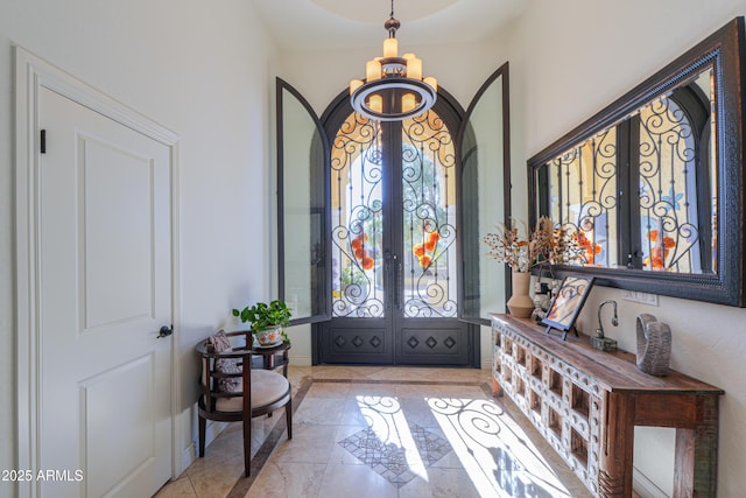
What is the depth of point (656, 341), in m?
1.458
